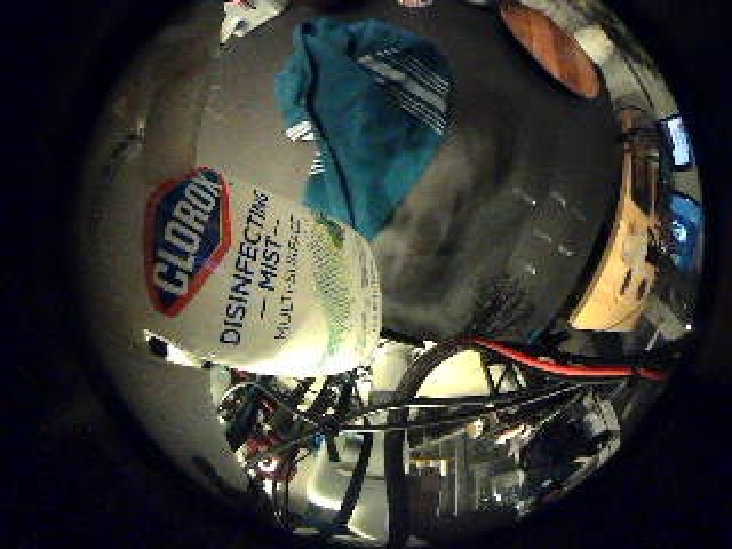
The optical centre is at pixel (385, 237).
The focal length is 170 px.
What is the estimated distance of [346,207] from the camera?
0.245m

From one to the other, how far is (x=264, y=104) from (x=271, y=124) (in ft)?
0.190

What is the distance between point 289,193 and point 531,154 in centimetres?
40.9

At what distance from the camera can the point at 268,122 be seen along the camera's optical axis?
0.788ft

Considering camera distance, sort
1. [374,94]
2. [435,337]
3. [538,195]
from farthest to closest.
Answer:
[435,337]
[538,195]
[374,94]

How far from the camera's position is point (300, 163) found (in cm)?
25.2

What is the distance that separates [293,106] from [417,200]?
25.0 cm

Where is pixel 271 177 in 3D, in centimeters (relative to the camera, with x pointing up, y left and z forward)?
(9.5, 21.3, 26.4)

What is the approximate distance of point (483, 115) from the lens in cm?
20.7

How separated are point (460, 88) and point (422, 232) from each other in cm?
23.5

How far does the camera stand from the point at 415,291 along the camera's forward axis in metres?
0.282

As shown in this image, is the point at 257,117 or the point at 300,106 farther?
the point at 257,117

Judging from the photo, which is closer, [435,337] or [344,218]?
[344,218]

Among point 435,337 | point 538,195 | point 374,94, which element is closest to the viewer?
point 374,94

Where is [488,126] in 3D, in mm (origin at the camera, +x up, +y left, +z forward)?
(155, -150, 210)

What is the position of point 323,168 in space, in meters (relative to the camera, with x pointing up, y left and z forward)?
(0.091, 0.095, 0.234)

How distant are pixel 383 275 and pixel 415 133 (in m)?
0.220

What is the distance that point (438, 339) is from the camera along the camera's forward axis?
30.1 centimetres

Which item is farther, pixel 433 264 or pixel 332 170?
pixel 433 264

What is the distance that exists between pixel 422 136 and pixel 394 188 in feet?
0.266

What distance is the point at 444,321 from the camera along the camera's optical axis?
289 millimetres

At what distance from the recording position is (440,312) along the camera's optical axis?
28.6 cm

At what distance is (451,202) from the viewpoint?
0.798 feet
